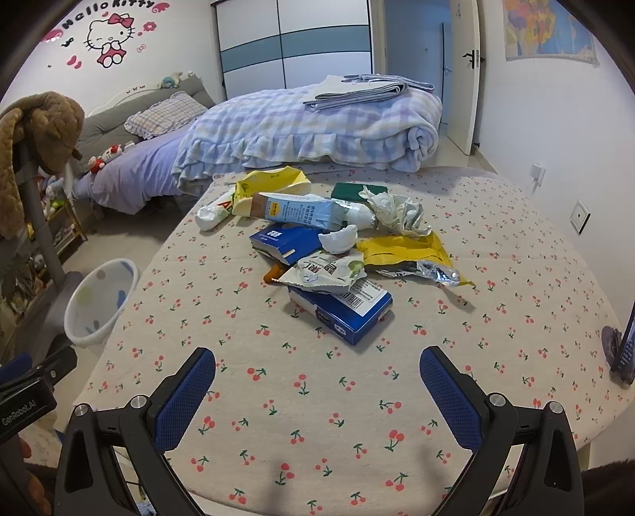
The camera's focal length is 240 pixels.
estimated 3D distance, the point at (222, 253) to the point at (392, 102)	42 centimeters
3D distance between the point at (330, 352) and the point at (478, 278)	21 centimeters
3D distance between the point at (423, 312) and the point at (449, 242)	14 centimeters
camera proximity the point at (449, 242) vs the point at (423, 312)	The point at (423, 312)
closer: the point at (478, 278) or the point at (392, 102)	The point at (478, 278)
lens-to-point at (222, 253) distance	32 centimeters
